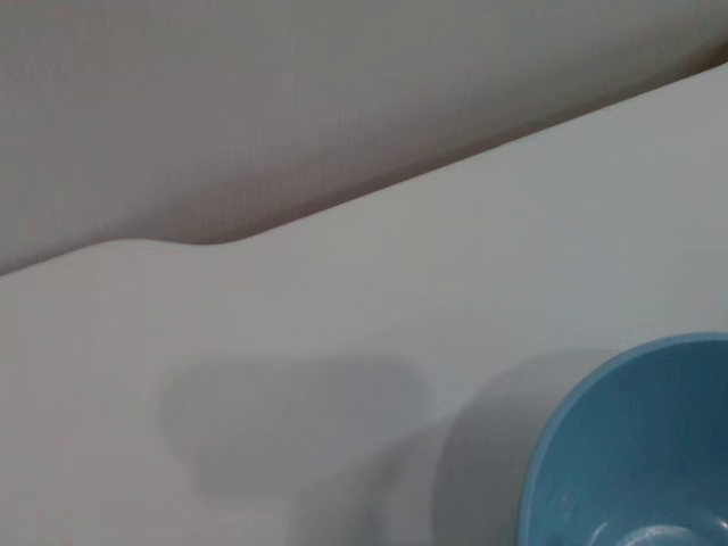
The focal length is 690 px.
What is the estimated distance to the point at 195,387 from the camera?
28.8 cm

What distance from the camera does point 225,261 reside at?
12.73 inches

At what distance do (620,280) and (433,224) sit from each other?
0.299 feet

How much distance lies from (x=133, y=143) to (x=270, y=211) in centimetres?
9.3

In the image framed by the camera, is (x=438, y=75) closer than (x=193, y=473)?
No

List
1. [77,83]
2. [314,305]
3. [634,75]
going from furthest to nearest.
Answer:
[634,75], [314,305], [77,83]

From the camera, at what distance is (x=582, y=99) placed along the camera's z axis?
430 millimetres

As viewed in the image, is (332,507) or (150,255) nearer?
(332,507)

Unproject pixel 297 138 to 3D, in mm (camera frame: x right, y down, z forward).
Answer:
(-28, -66, 334)

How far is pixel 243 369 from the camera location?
29.4cm

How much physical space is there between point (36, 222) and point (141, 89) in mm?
80

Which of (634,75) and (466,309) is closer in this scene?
(466,309)

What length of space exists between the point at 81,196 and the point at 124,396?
0.290 feet

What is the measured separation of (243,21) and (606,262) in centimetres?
19.8

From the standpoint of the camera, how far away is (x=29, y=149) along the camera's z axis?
271mm

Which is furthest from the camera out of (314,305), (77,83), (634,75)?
(634,75)

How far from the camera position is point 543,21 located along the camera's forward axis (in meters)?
0.354

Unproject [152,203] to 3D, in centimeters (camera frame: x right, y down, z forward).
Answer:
(-9.4, -3.4, 32.3)

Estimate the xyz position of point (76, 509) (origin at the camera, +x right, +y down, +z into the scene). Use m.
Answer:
(-0.104, 0.087, 0.260)

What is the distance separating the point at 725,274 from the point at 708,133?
0.310ft

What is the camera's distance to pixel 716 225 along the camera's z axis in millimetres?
350

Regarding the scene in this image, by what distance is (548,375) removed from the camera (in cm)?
29.9

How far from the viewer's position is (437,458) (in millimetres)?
277
